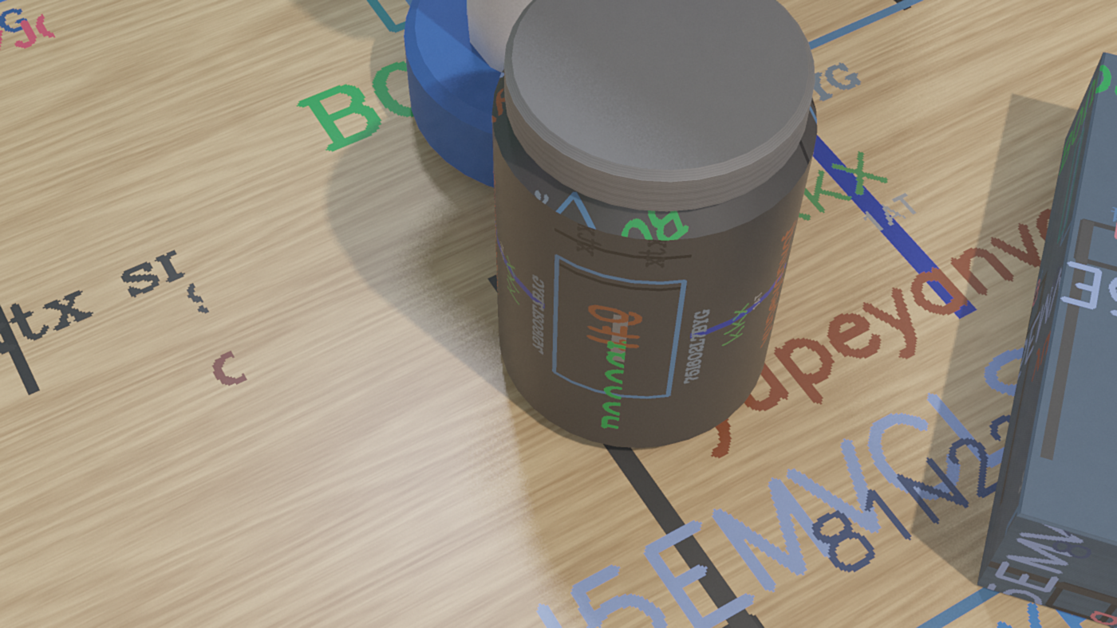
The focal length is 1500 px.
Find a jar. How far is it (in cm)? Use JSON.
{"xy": [646, 207], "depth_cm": 36.1}
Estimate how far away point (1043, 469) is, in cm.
40.2
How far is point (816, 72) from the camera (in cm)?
54.7
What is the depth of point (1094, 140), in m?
0.47
